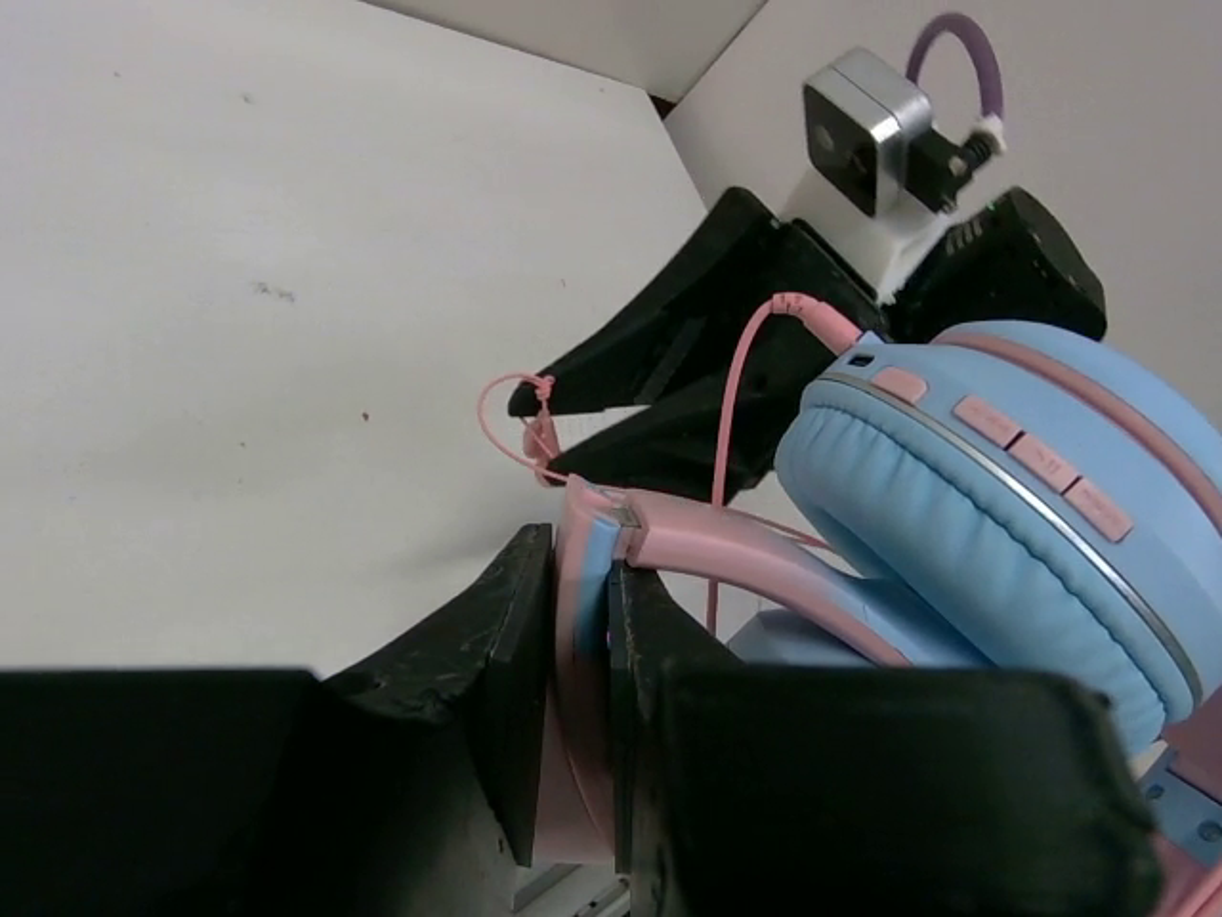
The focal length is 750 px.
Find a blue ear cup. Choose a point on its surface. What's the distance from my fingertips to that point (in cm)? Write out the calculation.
Where the fingertips would meet: pixel (580, 549), depth ≈ 14.9 cm
Blue ear cup: pixel (905, 505), depth ≈ 11.6 cm
Ahead = object depth − fingertip depth = 11.6 − 14.9 = -3.3 cm
Right of the fingertips ≈ 5.2 cm
Down from the fingertips ≈ -1.1 cm
Straight-line distance = √(ahead² + right² + down²) = √((-3.3)² + 5.2² + (-1.1)²) = 6.3 cm
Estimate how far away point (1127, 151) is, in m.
0.641
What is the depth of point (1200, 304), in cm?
62.1
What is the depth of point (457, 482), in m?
0.510
